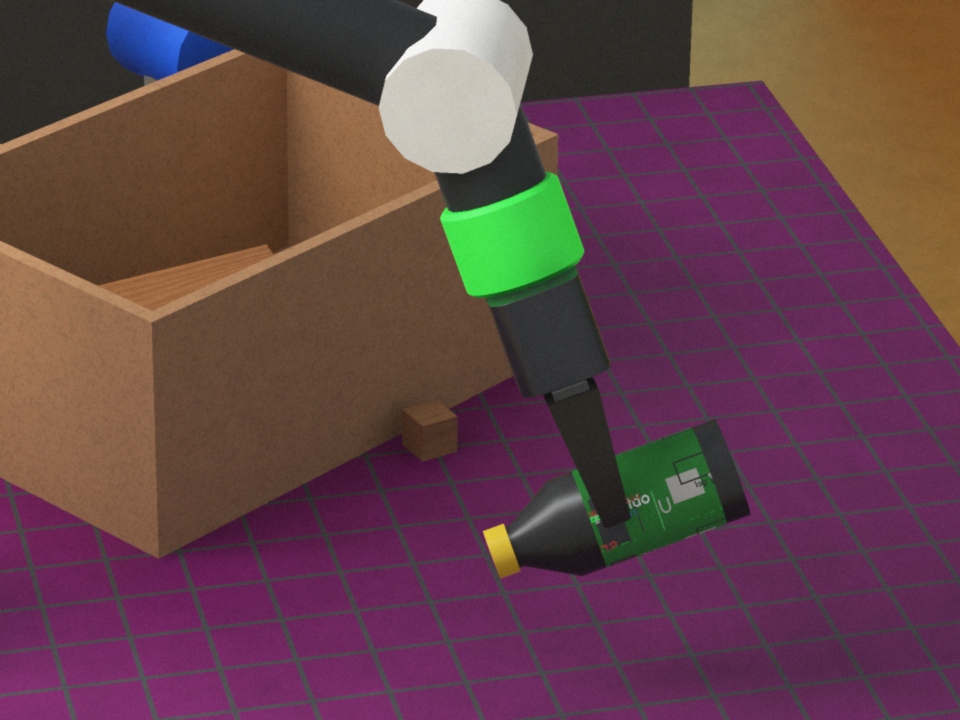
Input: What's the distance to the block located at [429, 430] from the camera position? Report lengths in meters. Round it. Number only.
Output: 2.7
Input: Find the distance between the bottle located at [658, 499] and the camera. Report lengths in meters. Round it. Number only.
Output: 2.4
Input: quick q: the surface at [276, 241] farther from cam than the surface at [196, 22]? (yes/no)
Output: yes
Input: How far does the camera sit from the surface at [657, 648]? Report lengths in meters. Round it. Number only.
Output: 2.5
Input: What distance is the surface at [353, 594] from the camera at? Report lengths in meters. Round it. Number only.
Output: 2.5
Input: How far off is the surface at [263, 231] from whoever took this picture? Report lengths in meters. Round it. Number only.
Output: 2.9
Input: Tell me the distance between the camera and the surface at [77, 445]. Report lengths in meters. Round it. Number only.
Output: 2.6
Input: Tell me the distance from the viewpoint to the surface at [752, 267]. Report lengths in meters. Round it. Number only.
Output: 2.9
